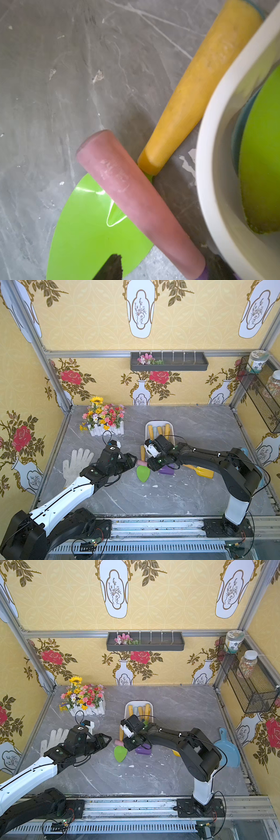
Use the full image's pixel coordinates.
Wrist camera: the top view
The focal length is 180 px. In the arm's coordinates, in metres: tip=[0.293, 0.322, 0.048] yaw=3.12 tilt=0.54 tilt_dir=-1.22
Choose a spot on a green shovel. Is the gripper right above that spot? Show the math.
Green shovel: at (88, 244)
Going straight down, the gripper lands at: (166, 249)
Offset right in the picture ≈ -0.068 m
Offset up in the picture ≈ -0.011 m (as if seen from straight overhead; perspective puts the point's pixel above the landing spot)
Picture right, in the arm's axes = (cos(yaw), sin(yaw)) = (cos(3.12), sin(3.12)) = (-1.000, 0.022)
Picture up, in the arm's axes = (-sin(yaw), cos(yaw)) = (-0.022, -1.000)
Move = offset right × picture right + offset up × picture up = -0.068 × (-1.000, 0.022) + (-0.011) × (-0.022, -1.000) = (0.068, 0.010) m
Goal = tip + move = (0.293, 0.322) + (0.068, 0.010) = (0.361, 0.332) m
Distance to move = √(0.068² + 0.010²) = 0.069 m
Lined up (within 0.02 m)? 0.069 ≥ 0.02, so no
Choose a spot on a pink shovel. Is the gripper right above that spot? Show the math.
Pink shovel: at (138, 200)
Going straight down, the gripper lands at: (166, 249)
Offset right in the picture ≈ -0.016 m
Offset up in the picture ≈ 0.030 m
Picture right, in the arm's axes = (cos(yaw), sin(yaw)) = (cos(3.12), sin(3.12)) = (-1.000, 0.022)
Picture up, in the arm's axes = (-sin(yaw), cos(yaw)) = (-0.022, -1.000)
Move = offset right × picture right + offset up × picture up = -0.016 × (-1.000, 0.022) + 0.030 × (-0.022, -1.000) = (0.015, -0.030) m
Goal = tip + move = (0.293, 0.322) + (0.015, -0.030) = (0.308, 0.292) m
Distance to move = √(0.015² + (-0.030)²) = 0.034 m
Lined up (within 0.02 m)? 0.034 ≥ 0.02, so no
